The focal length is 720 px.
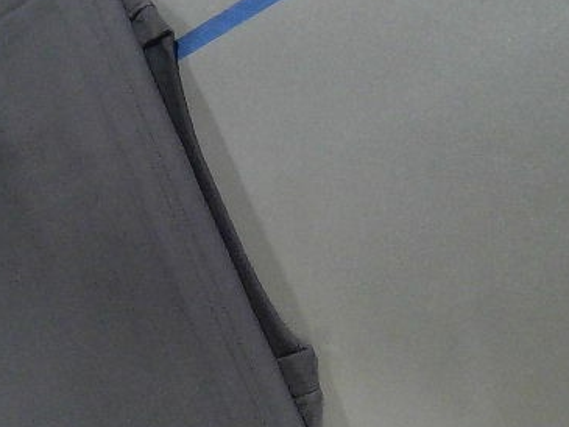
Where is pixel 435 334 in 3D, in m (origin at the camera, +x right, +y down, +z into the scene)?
(0.062, 0.050, 0.304)

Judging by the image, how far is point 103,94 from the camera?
0.366 meters

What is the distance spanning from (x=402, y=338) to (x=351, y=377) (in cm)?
2.8

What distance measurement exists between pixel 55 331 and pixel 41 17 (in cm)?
16.8

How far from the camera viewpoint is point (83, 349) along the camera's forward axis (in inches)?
14.22

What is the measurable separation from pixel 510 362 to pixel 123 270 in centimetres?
18.3

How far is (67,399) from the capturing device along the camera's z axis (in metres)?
0.362

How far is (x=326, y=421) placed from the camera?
0.317 m

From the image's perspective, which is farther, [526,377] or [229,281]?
[229,281]

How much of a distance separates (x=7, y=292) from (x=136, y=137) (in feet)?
0.376

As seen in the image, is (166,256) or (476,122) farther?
(166,256)

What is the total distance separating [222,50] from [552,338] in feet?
0.632

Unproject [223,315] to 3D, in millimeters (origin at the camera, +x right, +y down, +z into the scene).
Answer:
(-29, 48, 336)

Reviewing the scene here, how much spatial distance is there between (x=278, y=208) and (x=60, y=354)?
14.2 cm

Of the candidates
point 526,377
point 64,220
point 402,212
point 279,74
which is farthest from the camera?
point 64,220

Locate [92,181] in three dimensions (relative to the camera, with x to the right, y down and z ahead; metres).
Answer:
(-0.098, -0.017, 0.365)

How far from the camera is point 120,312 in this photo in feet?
1.165

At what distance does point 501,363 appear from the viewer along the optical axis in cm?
29.5

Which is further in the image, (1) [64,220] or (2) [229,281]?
(1) [64,220]

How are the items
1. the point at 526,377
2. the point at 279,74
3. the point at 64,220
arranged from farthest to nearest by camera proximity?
1. the point at 64,220
2. the point at 279,74
3. the point at 526,377

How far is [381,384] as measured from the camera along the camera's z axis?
31.0cm

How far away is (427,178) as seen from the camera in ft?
1.018

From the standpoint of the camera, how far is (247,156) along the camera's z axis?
0.339 m
